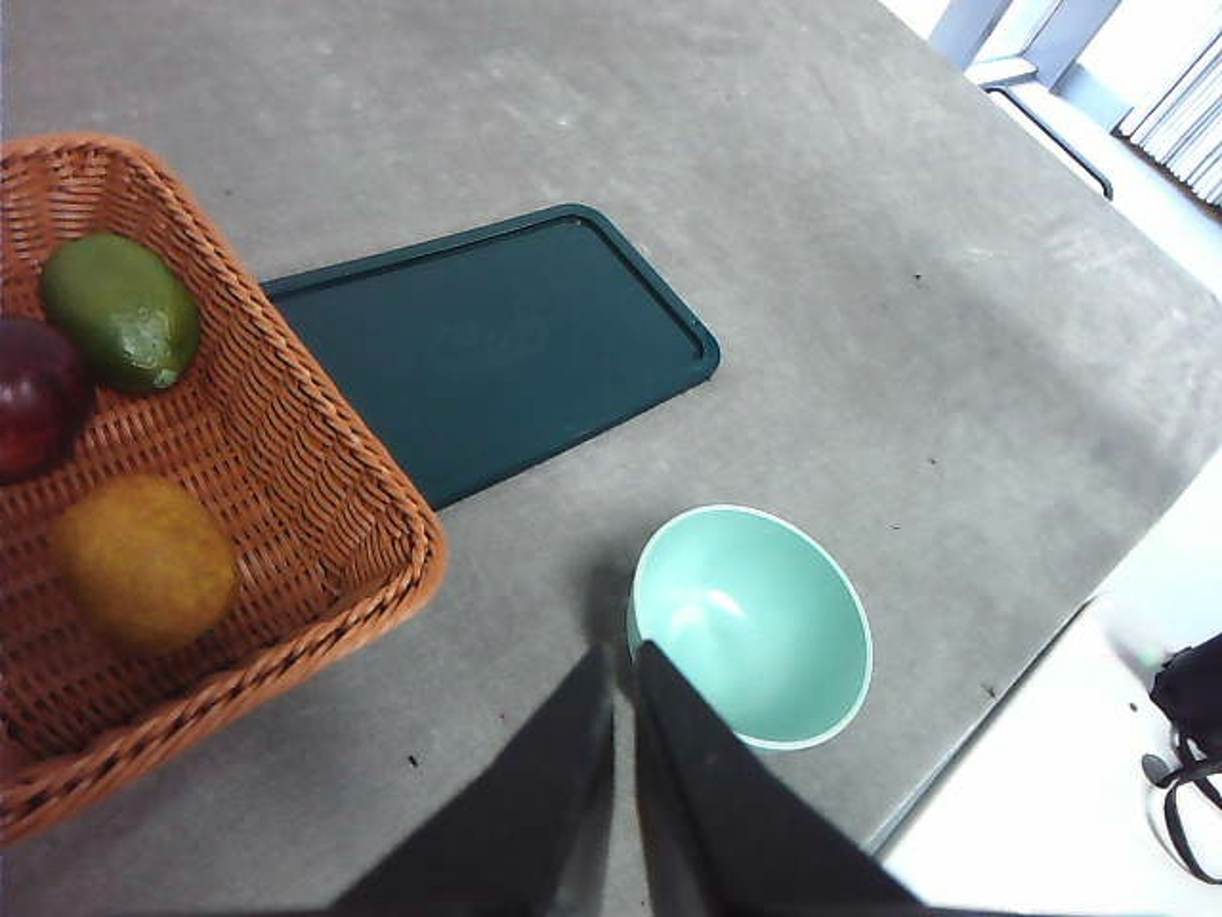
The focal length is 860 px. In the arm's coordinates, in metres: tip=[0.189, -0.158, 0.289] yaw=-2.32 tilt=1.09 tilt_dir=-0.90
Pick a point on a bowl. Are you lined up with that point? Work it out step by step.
Bowl: pixel (739, 597)
Going straight down, the gripper lands: below the image
Error right in the image ~ 0.135 m
Error up in the image ~ 0.183 m
Image right, in the arm's axes = (cos(yaw), sin(yaw)) = (cos(-2.32), sin(-2.32)) = (-0.681, -0.732)
Image up, in the arm's axes = (-sin(yaw), cos(yaw)) = (0.732, -0.681)
Move = error right * image right + error up * image up = 0.135 * (-0.681, -0.732) + 0.183 * (0.732, -0.681) = (0.042, -0.223) m
Goal = tip + move = (0.189, -0.158) + (0.042, -0.223) = (0.231, -0.381) m
Length of the move = sqrt(0.042**2 + (-0.223)**2) = 0.227 m
Lined up (within 0.02 m)? 0.227 >= 0.02, so no
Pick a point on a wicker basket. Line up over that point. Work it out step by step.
Wicker basket: pixel (340, 545)
Going straight down, the gripper lands: below the image
Error right in the image ~ -0.065 m
Error up in the image ~ 0.162 m
Image right, in the arm's axes = (cos(yaw), sin(yaw)) = (cos(-2.32), sin(-2.32)) = (-0.681, -0.732)
Image up, in the arm's axes = (-sin(yaw), cos(yaw)) = (0.732, -0.681)
Move = error right * image right + error up * image up = -0.065 * (-0.681, -0.732) + 0.162 * (0.732, -0.681) = (0.163, -0.063) m
Goal = tip + move = (0.189, -0.158) + (0.163, -0.063) = (0.352, -0.221) m
Length of the move = sqrt(0.163**2 + (-0.063)**2) = 0.175 m
Lined up before moving (within 0.02 m)? 0.175 >= 0.02, so no
